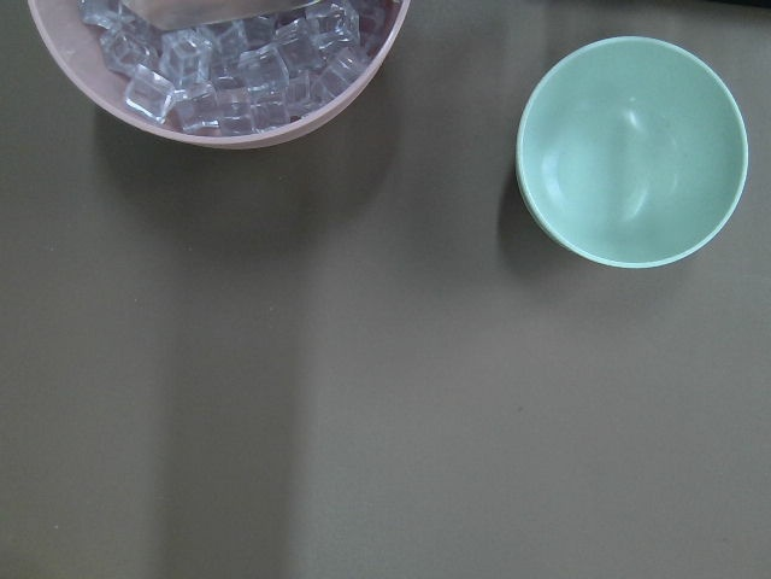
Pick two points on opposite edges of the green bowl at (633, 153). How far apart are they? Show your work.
Actual span: about 13.3 cm
Edge pixels: (632, 37), (632, 267)
Apparent span = 267 - 37 = 230 px
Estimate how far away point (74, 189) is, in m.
0.369
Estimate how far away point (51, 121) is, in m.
0.370
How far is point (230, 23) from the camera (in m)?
0.309
